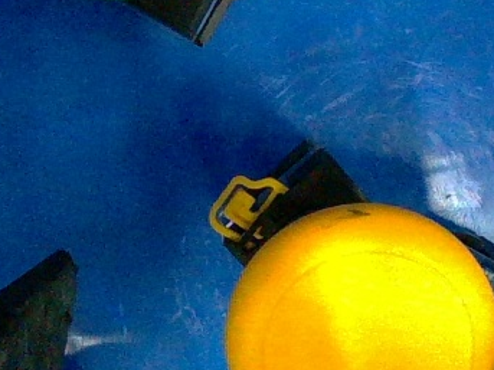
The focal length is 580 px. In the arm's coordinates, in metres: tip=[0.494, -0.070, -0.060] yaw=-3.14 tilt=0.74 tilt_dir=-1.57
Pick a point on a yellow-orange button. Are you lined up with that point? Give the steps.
Yellow-orange button: pixel (362, 334)
Spot straight below the gripper: (304, 272)
Offset right in the image ≈ 0.005 m
Offset up in the image ≈ -0.008 m
Image right, in the arm's axes = (cos(yaw), sin(yaw)) = (cos(-3.14), sin(-3.14)) = (-1.000, -0.002)
Image up, in the arm's axes = (-sin(yaw), cos(yaw)) = (0.002, -1.000)
Move = offset right · image right + offset up · image up = 0.005 · (-1.000, -0.002) + (-0.008) · (0.002, -1.000) = (-0.005, 0.008) m
New position = tip + move = (0.494, -0.070) + (-0.005, 0.008) = (0.489, -0.062) m
Distance to move = √((-0.005)² + 0.008²) = 0.009 m
Lined up (within 0.02 m)? 0.009 < 0.02, so yes
